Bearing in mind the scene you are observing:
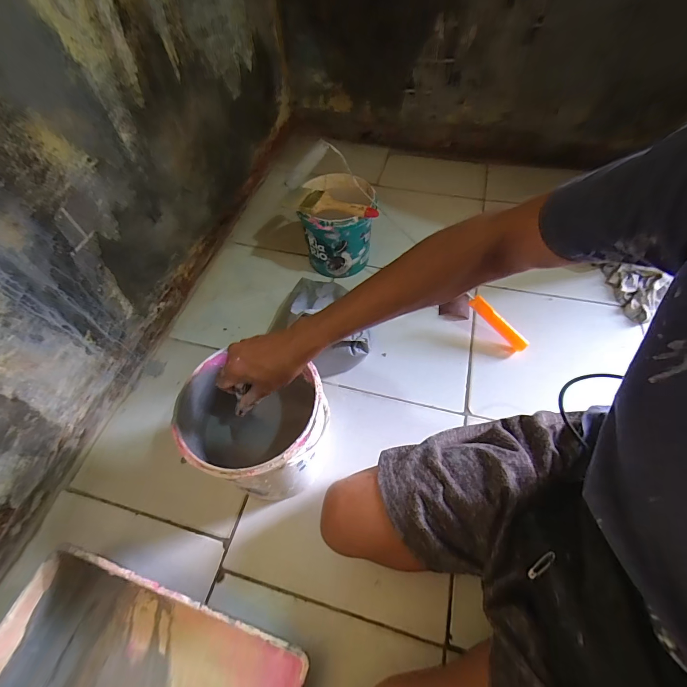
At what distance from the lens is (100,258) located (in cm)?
55.3

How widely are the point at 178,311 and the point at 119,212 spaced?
236mm

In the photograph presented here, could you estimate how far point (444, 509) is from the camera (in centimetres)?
38.7

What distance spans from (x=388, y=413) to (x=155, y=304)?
50.8 cm

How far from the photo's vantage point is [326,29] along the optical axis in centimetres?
86.9

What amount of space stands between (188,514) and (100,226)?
0.479 m

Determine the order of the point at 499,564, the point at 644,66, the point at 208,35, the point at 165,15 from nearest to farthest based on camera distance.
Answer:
the point at 499,564
the point at 165,15
the point at 208,35
the point at 644,66

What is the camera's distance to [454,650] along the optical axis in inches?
16.91

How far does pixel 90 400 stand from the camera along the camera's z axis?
0.589 meters

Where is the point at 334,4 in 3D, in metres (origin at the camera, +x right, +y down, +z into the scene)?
(-0.021, -0.793, 0.791)

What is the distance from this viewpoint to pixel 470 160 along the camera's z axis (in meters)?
1.047

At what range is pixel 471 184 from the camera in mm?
1021

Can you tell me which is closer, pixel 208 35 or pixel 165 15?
pixel 165 15

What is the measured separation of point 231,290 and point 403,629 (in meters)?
0.684

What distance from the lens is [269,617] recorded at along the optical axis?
45.9 centimetres

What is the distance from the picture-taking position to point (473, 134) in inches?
40.32

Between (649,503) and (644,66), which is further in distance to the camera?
(644,66)

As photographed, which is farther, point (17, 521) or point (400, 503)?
point (17, 521)

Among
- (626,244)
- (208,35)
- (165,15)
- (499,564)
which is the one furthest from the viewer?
(208,35)

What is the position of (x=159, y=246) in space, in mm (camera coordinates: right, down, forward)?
(-364, -192, 670)

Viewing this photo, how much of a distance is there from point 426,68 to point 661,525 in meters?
1.116

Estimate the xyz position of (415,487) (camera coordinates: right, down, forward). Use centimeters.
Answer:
(8.6, 17.4, 40.5)

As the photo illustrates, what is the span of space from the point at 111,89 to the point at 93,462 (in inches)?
23.71
